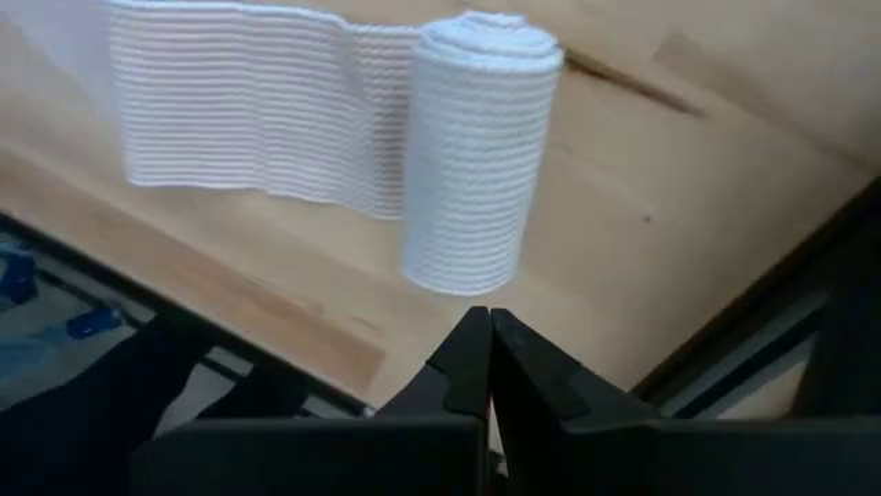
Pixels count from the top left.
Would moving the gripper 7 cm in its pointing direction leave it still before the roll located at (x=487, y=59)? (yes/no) no
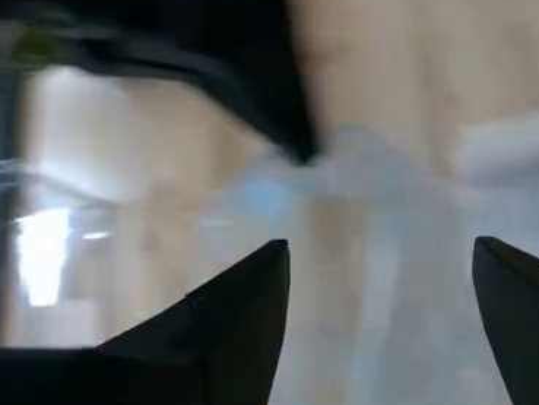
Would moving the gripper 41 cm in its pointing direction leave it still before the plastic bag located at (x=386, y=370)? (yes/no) no
